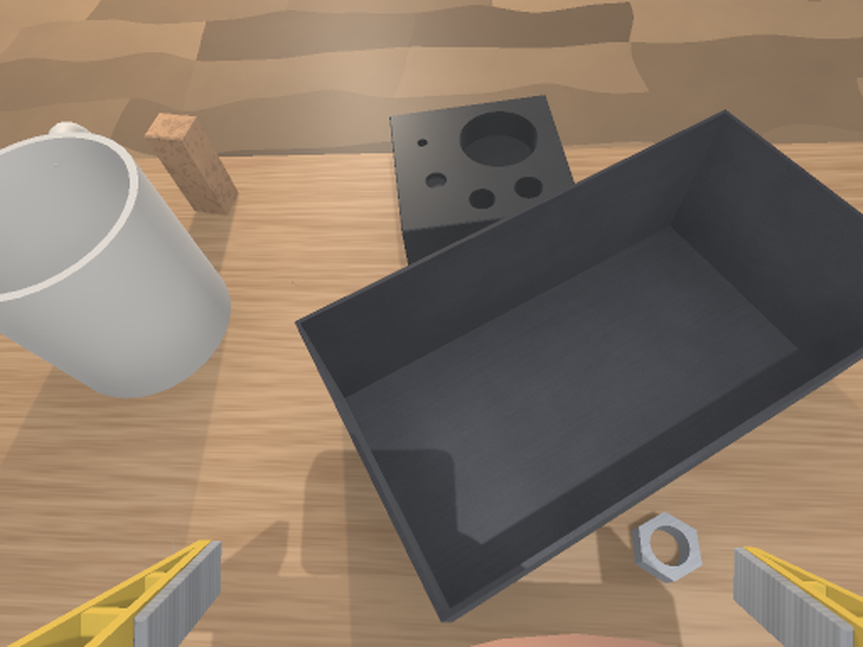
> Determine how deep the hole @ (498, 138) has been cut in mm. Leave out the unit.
14
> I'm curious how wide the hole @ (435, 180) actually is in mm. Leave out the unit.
9
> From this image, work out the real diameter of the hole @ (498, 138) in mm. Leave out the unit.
36
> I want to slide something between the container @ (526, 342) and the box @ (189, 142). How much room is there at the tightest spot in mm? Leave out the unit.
126
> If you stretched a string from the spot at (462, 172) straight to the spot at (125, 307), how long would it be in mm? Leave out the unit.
144
